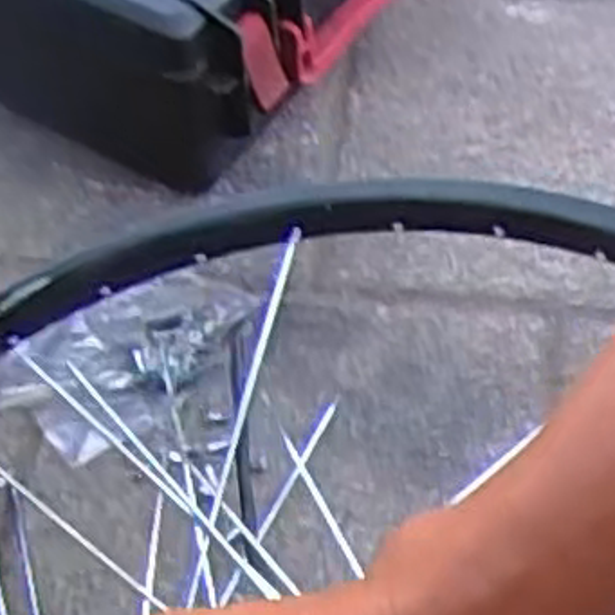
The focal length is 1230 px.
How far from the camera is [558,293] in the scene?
61.7 cm

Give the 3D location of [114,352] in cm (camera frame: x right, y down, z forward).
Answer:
(-9.4, 2.2, 61.5)

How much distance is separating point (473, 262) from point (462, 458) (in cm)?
11.4

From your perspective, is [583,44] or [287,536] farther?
[583,44]

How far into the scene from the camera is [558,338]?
23.79 inches

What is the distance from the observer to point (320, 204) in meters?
0.55

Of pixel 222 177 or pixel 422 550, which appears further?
pixel 222 177

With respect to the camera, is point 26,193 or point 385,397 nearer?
point 385,397

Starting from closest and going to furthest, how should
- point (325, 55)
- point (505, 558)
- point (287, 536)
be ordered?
1. point (505, 558)
2. point (287, 536)
3. point (325, 55)

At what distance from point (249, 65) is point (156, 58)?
47 mm

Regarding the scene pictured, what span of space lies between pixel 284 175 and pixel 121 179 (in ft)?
0.30

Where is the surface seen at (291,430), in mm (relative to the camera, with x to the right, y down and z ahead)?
(-7, 57, 580)

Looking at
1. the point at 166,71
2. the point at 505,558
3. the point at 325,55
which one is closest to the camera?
the point at 505,558

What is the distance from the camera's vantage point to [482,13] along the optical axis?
76.5 centimetres

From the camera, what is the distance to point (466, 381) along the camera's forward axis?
59.0 cm

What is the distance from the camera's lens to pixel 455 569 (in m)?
0.31

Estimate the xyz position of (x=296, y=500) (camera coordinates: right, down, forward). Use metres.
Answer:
(-0.005, 0.087, 0.558)

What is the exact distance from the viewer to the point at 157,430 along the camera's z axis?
0.59 m

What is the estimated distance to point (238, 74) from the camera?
0.62m

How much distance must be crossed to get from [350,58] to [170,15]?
16.0cm

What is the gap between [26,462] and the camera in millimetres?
600

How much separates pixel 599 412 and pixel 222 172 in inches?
16.22

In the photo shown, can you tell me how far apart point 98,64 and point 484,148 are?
0.21m
